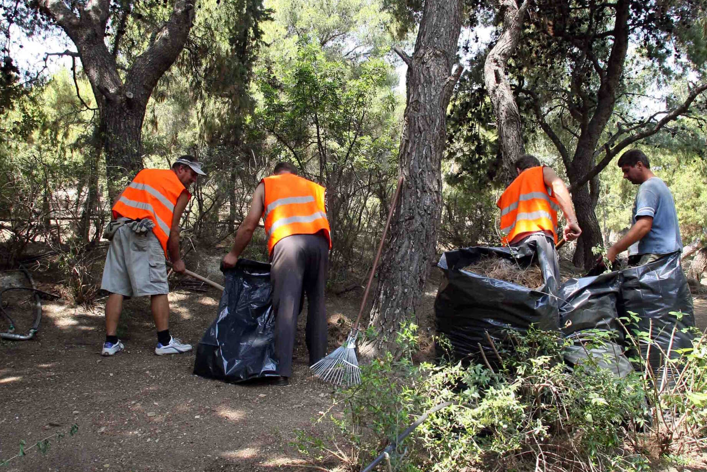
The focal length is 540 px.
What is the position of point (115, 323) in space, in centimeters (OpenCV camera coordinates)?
(-176, 65, 402)

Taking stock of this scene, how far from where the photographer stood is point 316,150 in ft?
20.7

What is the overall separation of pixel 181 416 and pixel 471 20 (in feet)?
26.9

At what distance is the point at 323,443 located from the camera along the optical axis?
2.43m

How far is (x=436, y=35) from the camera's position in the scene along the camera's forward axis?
177 inches

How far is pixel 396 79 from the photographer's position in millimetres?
18450

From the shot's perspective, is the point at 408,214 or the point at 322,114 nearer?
the point at 408,214

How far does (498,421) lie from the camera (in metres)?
2.08

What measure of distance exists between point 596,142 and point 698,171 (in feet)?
28.2

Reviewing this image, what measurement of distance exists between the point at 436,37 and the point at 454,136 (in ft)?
17.4

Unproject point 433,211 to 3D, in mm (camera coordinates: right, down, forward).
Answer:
(626, -191, 4175)

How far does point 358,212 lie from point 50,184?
2.94 m

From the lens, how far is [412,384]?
2254mm

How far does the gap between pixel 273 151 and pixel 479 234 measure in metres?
2.91

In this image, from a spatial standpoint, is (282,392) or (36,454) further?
(282,392)

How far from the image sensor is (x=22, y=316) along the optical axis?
14.9 ft

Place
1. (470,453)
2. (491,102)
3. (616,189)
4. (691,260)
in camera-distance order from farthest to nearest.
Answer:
(616,189) → (691,260) → (491,102) → (470,453)

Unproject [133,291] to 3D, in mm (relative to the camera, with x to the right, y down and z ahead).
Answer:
(-1631, 409, 4022)

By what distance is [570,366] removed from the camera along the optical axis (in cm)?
257

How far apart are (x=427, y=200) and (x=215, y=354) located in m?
1.92

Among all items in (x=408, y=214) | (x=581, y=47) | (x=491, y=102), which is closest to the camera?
(x=408, y=214)

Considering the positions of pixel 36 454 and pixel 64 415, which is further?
pixel 64 415

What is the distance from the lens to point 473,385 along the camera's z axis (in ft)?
7.09
